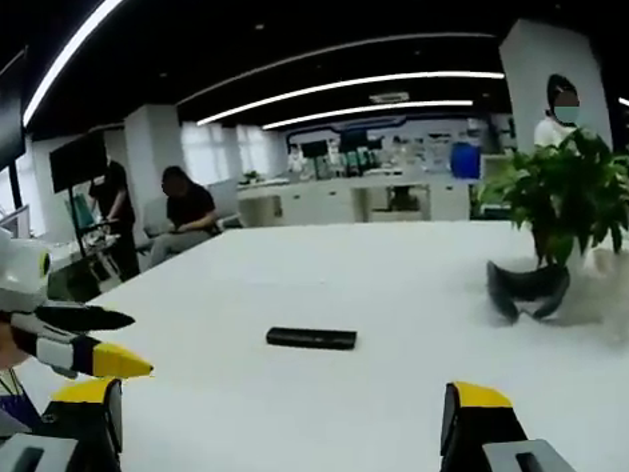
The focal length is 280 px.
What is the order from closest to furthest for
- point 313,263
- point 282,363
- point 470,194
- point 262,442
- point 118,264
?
point 262,442 → point 282,363 → point 313,263 → point 118,264 → point 470,194

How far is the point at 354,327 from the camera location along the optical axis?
1.519ft

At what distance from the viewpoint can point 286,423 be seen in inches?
10.85

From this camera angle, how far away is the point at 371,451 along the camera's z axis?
0.739 feet

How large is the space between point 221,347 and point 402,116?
5.369m

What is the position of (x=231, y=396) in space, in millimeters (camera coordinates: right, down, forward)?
(-106, 217, 323)

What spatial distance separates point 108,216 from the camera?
198.4cm

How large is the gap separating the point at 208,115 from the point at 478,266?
502.3 cm

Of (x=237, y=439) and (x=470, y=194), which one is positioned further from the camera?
(x=470, y=194)

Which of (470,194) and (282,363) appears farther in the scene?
(470,194)

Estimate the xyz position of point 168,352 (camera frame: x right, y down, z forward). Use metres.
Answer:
(-0.256, 0.210, 0.424)

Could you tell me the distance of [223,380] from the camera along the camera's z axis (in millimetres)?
354

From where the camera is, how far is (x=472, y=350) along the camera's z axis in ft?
1.145

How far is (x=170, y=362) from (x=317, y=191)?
2.484 metres

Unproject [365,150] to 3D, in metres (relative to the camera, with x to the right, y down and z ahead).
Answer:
(0.935, -1.545, 4.864)

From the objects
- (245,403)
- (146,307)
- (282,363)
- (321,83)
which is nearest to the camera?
(245,403)

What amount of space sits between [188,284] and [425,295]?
2.022 ft

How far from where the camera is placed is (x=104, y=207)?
2042mm

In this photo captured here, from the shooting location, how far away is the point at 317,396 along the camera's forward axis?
1.042 ft

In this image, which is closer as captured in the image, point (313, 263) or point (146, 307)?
point (146, 307)

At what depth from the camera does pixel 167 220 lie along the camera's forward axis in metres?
2.412

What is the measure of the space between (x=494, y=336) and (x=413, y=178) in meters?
2.597

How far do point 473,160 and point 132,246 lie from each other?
3.439 metres
